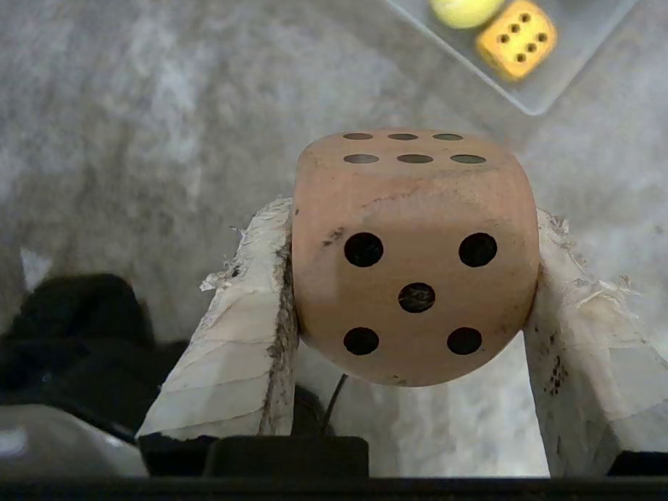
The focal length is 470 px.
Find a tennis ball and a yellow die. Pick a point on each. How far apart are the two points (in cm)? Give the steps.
Tennis ball: at (469, 6), depth ≈ 38.0 cm
Yellow die: at (514, 43), depth ≈ 39.1 cm
Offset across the image ≈ 4.8 cm
Depth offset = 39.1 − 38.0 = 1.1 cm
Distance = √(offset across the image² + depth offset²) = √(4.8² + 1.1²) = 4.9 cm
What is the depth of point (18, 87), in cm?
47.9
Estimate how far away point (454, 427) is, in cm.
58.9
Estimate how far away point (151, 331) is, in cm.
56.5
